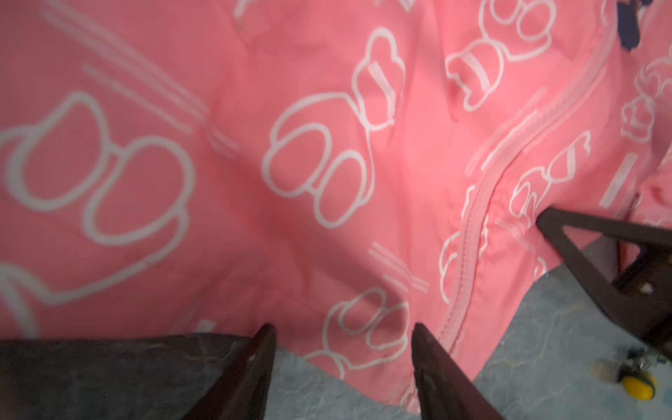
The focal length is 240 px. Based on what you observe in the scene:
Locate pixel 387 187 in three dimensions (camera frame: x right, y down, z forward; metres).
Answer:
(0.021, -0.007, 0.100)

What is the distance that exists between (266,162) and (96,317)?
0.064m

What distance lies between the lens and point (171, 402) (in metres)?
0.080

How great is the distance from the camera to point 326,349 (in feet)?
0.340

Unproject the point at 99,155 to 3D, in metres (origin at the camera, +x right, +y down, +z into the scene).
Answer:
(-0.063, -0.012, 0.062)

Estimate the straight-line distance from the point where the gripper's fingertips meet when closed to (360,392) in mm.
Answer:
49

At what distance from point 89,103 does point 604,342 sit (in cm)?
51.8

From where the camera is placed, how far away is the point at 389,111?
9.5cm

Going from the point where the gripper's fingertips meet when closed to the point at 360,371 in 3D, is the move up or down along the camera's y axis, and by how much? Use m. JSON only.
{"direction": "down", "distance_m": 0.026}

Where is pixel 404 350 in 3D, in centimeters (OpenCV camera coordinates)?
(3.5, 7.1, 12.2)

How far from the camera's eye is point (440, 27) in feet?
0.340

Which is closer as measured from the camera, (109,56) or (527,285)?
(109,56)

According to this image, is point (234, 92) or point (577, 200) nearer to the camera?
point (234, 92)

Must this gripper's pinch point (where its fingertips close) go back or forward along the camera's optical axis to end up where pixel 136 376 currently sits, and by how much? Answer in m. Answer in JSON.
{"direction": "back", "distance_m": 0.020}

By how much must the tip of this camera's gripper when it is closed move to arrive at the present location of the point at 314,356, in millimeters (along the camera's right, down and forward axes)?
(-10, 12, 9)

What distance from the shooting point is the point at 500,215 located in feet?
0.469

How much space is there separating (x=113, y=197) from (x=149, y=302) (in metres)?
0.031

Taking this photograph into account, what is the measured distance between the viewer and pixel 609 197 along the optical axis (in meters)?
0.174

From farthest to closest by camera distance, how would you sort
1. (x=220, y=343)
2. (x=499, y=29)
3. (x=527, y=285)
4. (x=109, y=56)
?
1. (x=527, y=285)
2. (x=499, y=29)
3. (x=220, y=343)
4. (x=109, y=56)

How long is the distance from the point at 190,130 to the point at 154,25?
2.6 centimetres

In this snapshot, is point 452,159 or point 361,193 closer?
point 361,193

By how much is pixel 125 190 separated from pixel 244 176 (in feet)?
0.103

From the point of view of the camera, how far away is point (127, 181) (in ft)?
0.214

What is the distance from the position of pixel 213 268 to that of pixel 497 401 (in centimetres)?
23.9

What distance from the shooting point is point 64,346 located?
6.7 centimetres

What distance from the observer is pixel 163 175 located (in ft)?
0.225

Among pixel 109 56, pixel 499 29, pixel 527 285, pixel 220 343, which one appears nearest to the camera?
pixel 109 56
